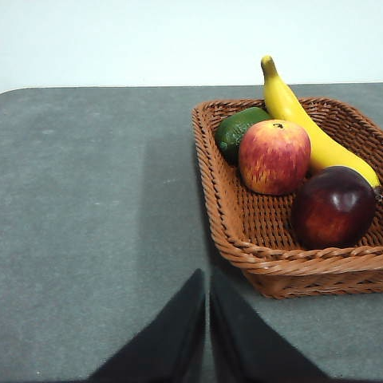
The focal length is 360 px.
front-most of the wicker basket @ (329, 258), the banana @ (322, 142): wicker basket
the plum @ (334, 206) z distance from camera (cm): 26
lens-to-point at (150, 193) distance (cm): 39
